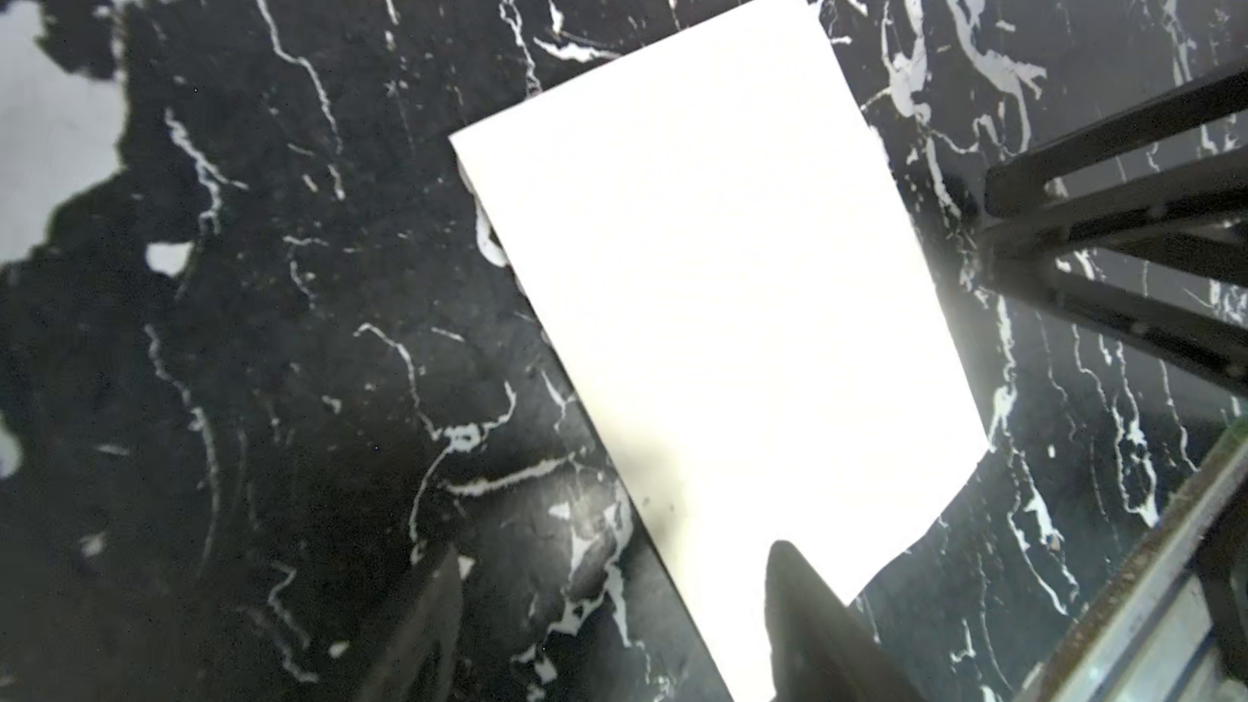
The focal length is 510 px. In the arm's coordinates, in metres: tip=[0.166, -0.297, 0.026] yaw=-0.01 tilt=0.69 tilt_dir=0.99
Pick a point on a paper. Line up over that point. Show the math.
Paper: at (687, 193)
Where the gripper would land: (586, 539)
Gap right in the image ≈ 0.025 m
Gap up in the image ≈ 0.073 m
Image right, in the arm's axes = (cos(yaw), sin(yaw)) = (cos(-0.01), sin(-0.01)) = (1.000, -0.010)
Image up, in the arm's axes = (-sin(yaw), cos(yaw)) = (0.010, 1.000)
Move = gap right × image right + gap up × image up = 0.025 × (1.000, -0.010) + 0.073 × (0.010, 1.000) = (0.026, 0.073) m
Goal = tip + move = (0.166, -0.297) + (0.026, 0.073) = (0.192, -0.224) m
Length of the move = √(0.026² + 0.073²) = 0.077 m
Lined up to begin with (within 0.02 m)? 0.077 ≥ 0.02, so no
